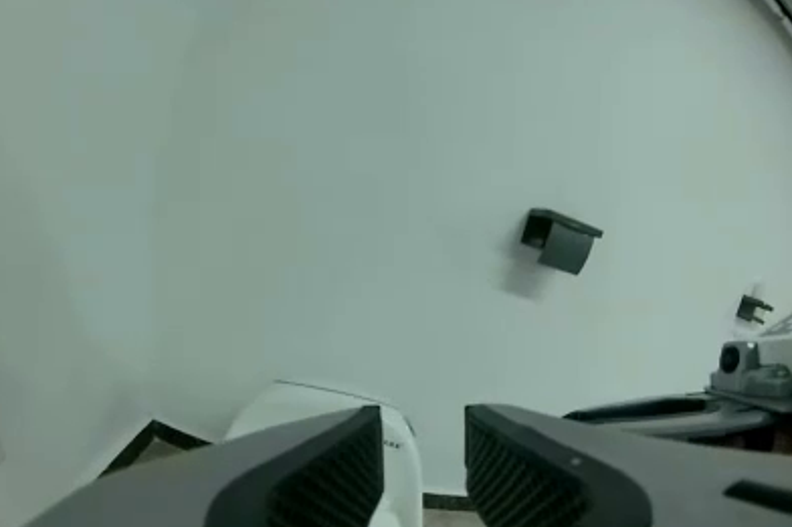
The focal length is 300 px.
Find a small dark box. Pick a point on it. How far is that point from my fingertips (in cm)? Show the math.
Where the fingertips would meet: at (446, 401), depth ~ 11.0 cm
Small dark box: at (562, 239), depth ~ 71.2 cm
Ahead = object depth - fingertip depth = 71.2 - 11.0 = 60.2 cm
Right of the fingertips ~ 33.0 cm
Down from the fingertips ~ -10.9 cm
Straight-line distance = sqrt(ahead**2 + right**2 + down**2) = sqrt(60.2**2 + 33.0**2 + (-10.9)**2) = 69.5 cm
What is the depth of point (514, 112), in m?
0.740
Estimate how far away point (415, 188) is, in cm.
75.9
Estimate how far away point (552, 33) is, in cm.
70.3
